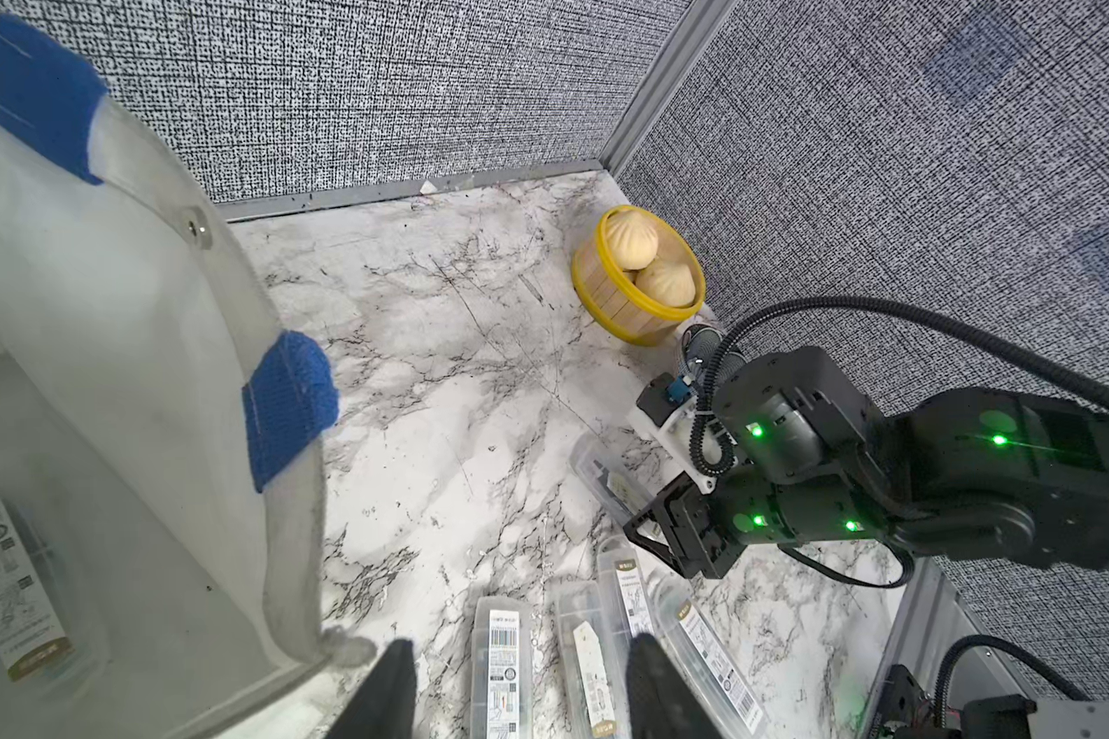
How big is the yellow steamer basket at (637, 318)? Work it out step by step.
Physical size: about 14.1 cm
Edge pixels: (596, 228), (677, 324)
Apparent size = sqrt((677 - 596)^2 + (324 - 228)^2) = 126 px
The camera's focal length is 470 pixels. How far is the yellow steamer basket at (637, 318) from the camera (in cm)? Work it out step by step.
Distance = focal length * physical size / apparent size = 470 * 14.1 / 126 = 52.6 cm
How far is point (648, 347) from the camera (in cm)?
59.5
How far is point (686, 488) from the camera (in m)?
0.362
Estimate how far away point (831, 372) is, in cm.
27.0
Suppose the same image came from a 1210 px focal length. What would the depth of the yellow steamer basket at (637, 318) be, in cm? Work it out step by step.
Distance = focal length * physical size / apparent size = 1210 * 14.1 / 126 = 135.4 cm
